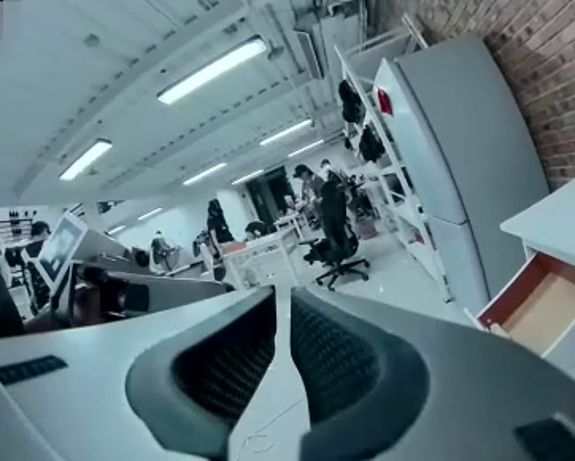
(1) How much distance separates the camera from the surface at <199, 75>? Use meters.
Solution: 1.95 meters
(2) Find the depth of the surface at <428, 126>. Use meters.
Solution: 0.95 meters
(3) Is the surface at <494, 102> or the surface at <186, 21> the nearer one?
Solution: the surface at <494, 102>
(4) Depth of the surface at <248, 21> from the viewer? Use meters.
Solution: 1.84 meters
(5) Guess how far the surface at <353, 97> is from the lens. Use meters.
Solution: 1.73 meters
